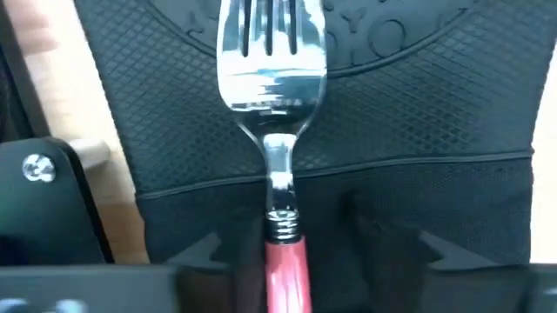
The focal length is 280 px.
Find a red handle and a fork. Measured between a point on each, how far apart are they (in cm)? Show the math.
Red handle: pixel (289, 300), depth ≈ 8.6 cm
Fork: pixel (271, 55), depth ≈ 8.1 cm
Gap across the image ≈ 7.4 cm
Depth gap = 8.6 − 8.1 = 0.5 cm
Total distance = √(gap across the image² + depth gap²) = √(7.4² + 0.5²) = 7.4 cm
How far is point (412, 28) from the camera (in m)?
0.091
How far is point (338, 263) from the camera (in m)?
0.108
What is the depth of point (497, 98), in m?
0.099
